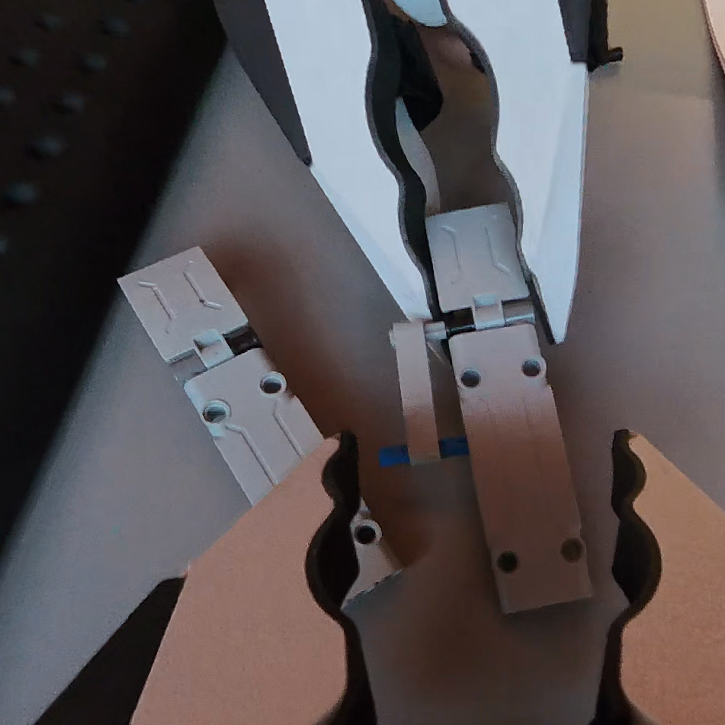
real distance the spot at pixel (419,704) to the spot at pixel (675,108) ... 24.5cm
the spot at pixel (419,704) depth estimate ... 13.5cm
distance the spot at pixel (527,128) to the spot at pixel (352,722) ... 13.7cm
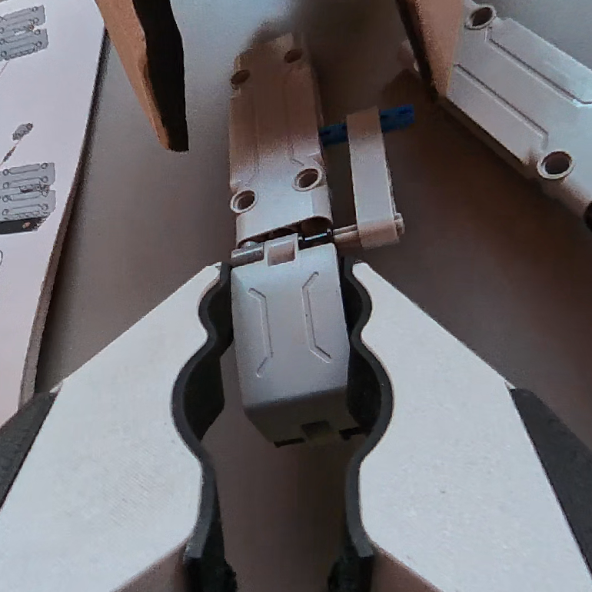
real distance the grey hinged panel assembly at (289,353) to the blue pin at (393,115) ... 6.5cm
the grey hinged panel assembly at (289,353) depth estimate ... 12.6cm
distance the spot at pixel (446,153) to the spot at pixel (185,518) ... 12.1cm
